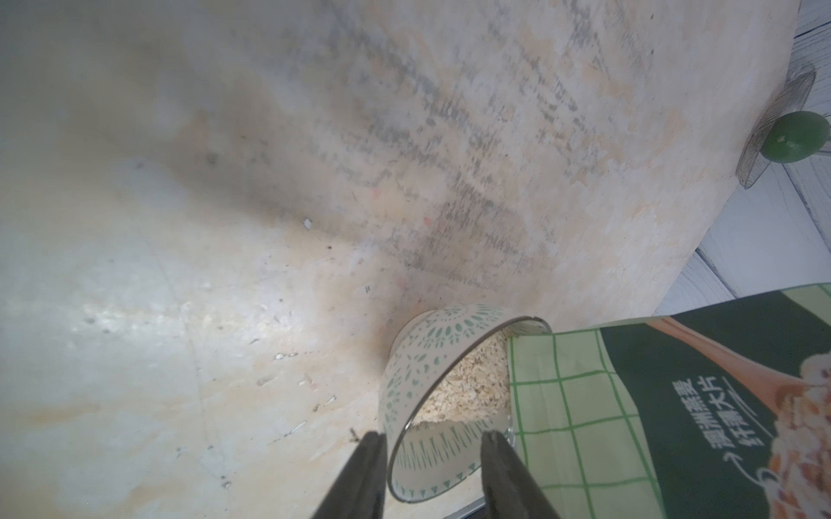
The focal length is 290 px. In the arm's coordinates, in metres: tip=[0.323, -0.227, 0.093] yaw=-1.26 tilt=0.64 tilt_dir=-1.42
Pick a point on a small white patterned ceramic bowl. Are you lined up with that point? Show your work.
Small white patterned ceramic bowl: pixel (404, 372)
Where the gripper would land if it went straight down: (334, 309)
Gap right in the picture ≈ 0.015 m
Gap up in the picture ≈ -0.015 m
Picture right, in the arm's axes = (cos(yaw), sin(yaw)) = (cos(-1.26), sin(-1.26)) = (0.306, -0.952)
Picture up, in the arm's axes = (-sin(yaw), cos(yaw)) = (0.952, 0.306)
Move = gap right · picture right + gap up · picture up = 0.015 · (0.306, -0.952) + (-0.015) · (0.952, 0.306) = (-0.010, -0.019) m
Target = tip + move = (0.323, -0.227) + (-0.010, -0.019) = (0.313, -0.246) m
Distance to move = √((-0.010)² + (-0.019)²) = 0.021 m
Lined up (within 0.02 m)? 0.021 ≥ 0.02, so no
